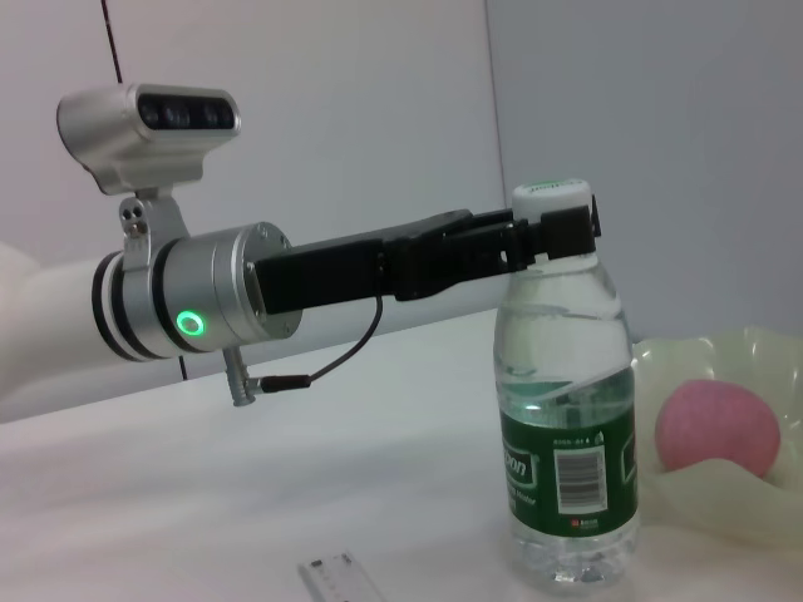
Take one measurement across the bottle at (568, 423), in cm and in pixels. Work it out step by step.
Real size: about 5.8 cm
Edges: (503, 429), (633, 419)
Apparent size = sqrt((633 - 503)^2 + (429 - 419)^2) = 130 px
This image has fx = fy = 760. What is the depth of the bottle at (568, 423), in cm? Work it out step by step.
Distance = focal length * real size / apparent size = 760 * 5.8 / 130 = 33.9 cm
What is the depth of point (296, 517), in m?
0.448
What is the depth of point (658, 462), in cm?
44.3
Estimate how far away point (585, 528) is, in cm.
34.1
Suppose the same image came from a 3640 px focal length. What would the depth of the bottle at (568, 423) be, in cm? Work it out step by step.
Distance = focal length * real size / apparent size = 3640 * 5.8 / 130 = 162.4 cm
